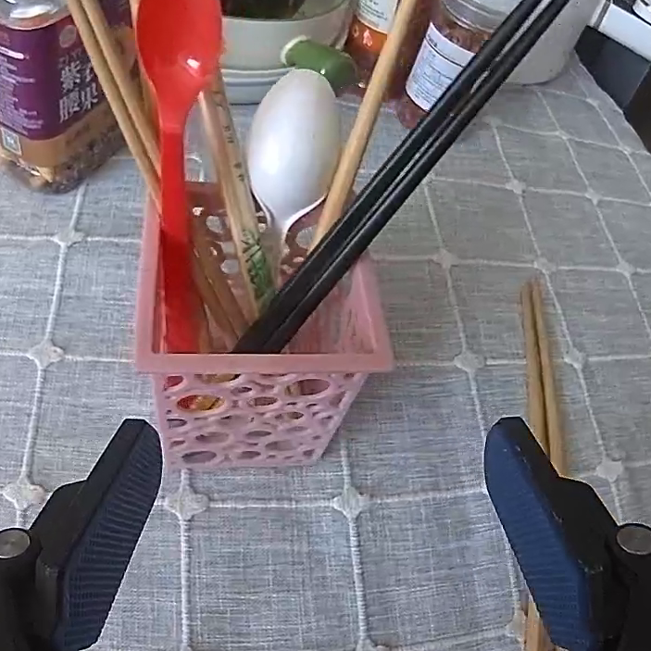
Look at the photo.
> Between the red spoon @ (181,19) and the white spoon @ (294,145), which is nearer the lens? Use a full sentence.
Weighing the white spoon @ (294,145) against the red spoon @ (181,19) for camera distance, the nearer is the red spoon.
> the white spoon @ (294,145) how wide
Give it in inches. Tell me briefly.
The estimated width of the white spoon @ (294,145) is 1.3 inches.
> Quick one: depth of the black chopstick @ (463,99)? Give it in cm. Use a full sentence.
From where the picture was taken, the black chopstick @ (463,99) is about 16.9 centimeters away.
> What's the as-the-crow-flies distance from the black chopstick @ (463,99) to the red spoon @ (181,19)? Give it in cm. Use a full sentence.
The Euclidean distance from the black chopstick @ (463,99) to the red spoon @ (181,19) measures 9.0 centimeters.
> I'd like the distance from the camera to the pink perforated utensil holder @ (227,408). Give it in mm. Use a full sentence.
The pink perforated utensil holder @ (227,408) appears at a camera distance of 190 millimeters.
